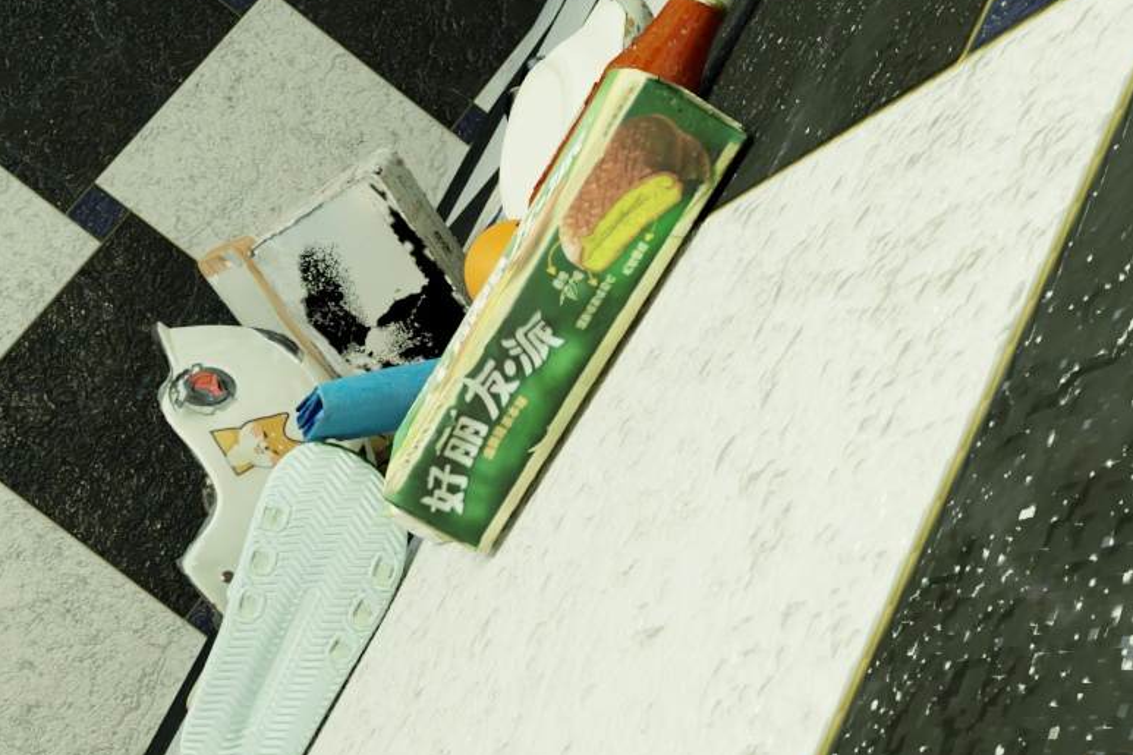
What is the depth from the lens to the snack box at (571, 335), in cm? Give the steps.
Opposite edges: (687, 91), (419, 533)
Real size across the view ≈ 26.1 cm
Size in the image = √((687 − 419)² + (533 − 91)²) = 517 px
Focal length ≈ 1340 px
Depth = focal length × real size / size in the image = 1340 × 26.1 / 517 = 67.6 cm
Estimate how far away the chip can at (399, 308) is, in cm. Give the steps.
Opposite edges: (429, 260), (377, 328)
Real size across the view ≈ 8.1 cm
Size in the image = √((429 − 377)² + (328 − 260)²) = 86 px
Depth = focal length × real size / size in the image = 1340 × 8.1 / 86 = 126.2 cm
